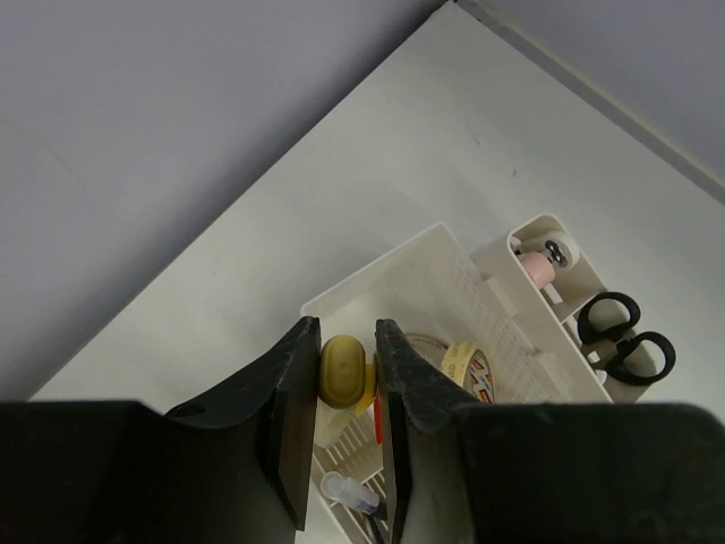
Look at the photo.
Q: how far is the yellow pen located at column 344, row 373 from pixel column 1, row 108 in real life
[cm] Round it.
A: 20 cm
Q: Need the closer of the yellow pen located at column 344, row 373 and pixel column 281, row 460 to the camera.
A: Pixel column 281, row 460
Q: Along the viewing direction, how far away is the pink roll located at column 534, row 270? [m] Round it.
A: 0.26 m
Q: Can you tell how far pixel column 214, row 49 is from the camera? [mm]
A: 278 mm
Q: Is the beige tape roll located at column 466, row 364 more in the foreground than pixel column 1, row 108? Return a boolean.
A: False
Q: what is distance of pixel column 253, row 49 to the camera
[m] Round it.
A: 0.31 m
